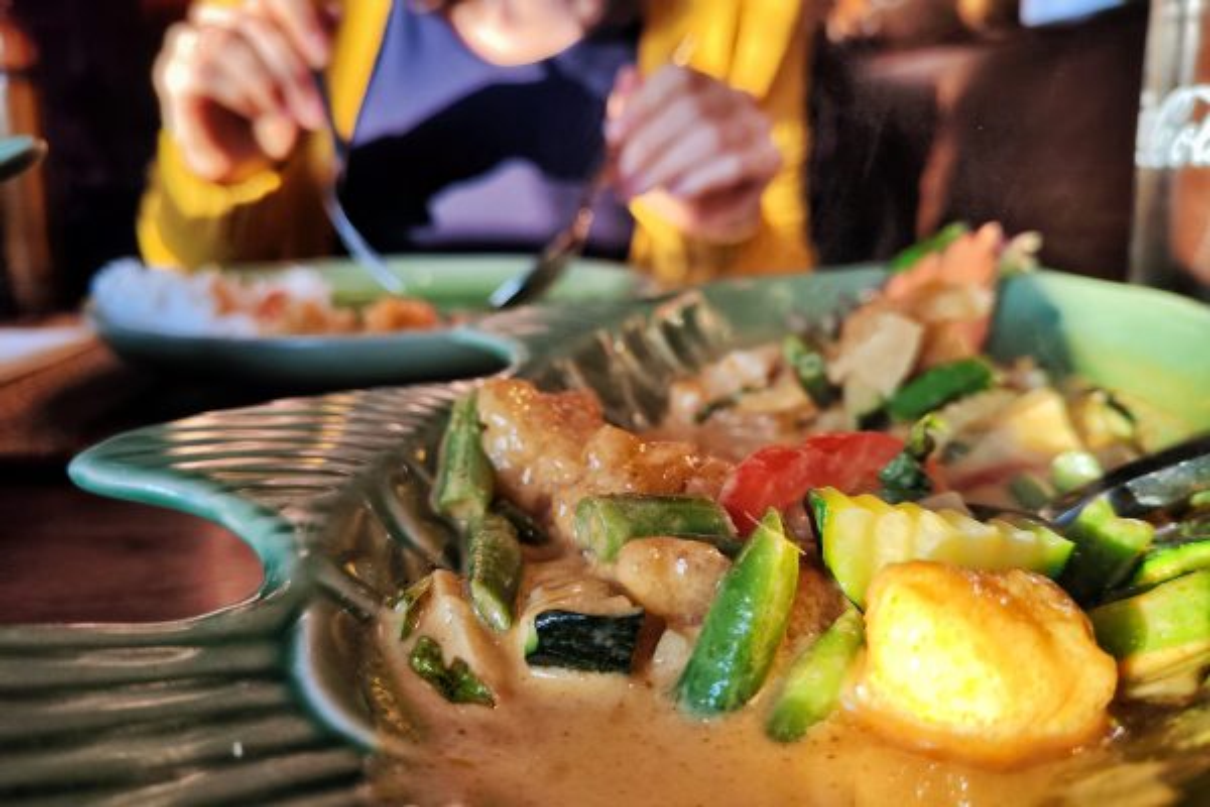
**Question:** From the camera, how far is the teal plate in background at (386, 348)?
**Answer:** Approx. 72.0 centimeters.

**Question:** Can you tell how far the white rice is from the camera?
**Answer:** Approx. 83.9 centimeters.

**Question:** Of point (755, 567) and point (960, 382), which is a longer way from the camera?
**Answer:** Point (960, 382).

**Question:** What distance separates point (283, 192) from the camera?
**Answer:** Approx. 124.7 centimeters.

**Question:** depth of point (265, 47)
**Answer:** Approx. 109.4 centimeters.

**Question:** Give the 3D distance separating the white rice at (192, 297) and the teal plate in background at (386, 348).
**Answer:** Approx. 16.9 centimeters.

